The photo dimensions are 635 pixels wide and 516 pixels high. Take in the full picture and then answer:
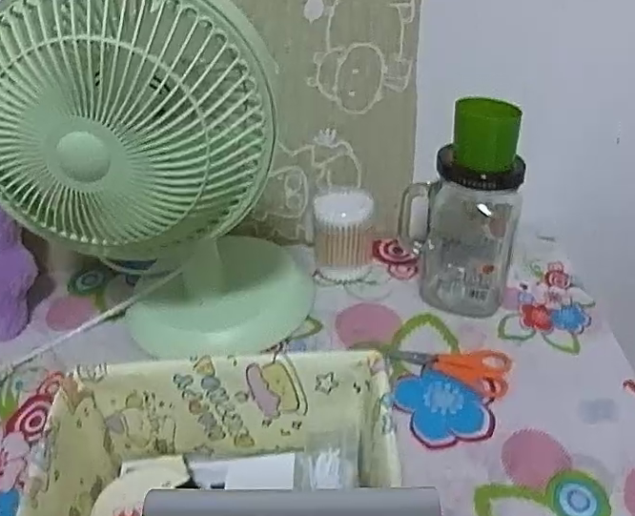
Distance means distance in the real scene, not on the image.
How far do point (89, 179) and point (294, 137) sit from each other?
26.5 cm

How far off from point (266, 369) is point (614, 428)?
271 millimetres

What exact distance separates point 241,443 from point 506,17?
0.442 m

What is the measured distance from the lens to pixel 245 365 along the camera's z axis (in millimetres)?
335

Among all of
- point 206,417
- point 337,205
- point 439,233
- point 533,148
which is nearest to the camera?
point 206,417

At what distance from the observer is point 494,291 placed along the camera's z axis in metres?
0.486

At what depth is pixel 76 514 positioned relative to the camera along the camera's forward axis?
29.6cm

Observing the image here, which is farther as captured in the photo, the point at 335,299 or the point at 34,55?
the point at 335,299

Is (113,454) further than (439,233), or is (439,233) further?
(439,233)

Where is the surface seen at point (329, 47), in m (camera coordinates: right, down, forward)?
(0.010, -0.196, 0.517)

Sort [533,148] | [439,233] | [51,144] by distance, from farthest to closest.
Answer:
[533,148] → [439,233] → [51,144]

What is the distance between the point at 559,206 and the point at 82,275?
52.3 centimetres

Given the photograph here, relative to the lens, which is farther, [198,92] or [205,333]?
[205,333]

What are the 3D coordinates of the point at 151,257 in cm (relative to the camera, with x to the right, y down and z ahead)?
(-11.8, -0.4, 41.2)

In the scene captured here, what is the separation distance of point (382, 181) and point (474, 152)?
0.554 ft

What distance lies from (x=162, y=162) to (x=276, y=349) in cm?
21.0

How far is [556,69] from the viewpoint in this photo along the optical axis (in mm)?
534

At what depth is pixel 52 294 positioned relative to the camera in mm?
574

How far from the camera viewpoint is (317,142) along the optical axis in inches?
22.41

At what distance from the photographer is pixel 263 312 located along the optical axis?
494 mm

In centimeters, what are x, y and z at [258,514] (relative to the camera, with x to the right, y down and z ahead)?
(-1.0, 4.4, 9.4)

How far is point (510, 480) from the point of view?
363mm

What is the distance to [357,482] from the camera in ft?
1.027
